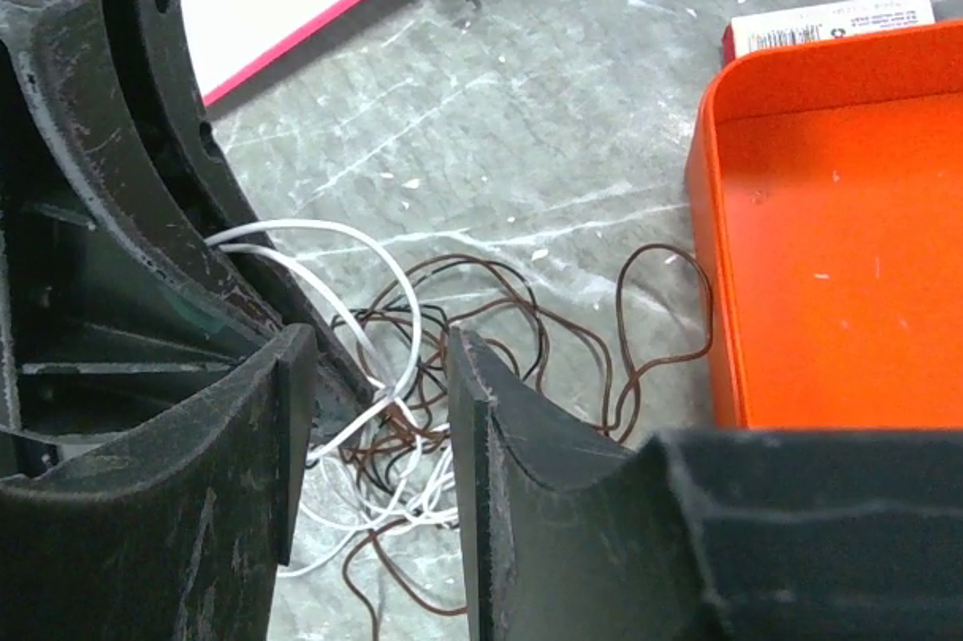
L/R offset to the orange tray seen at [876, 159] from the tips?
0.184m to the right.
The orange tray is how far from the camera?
0.259m.
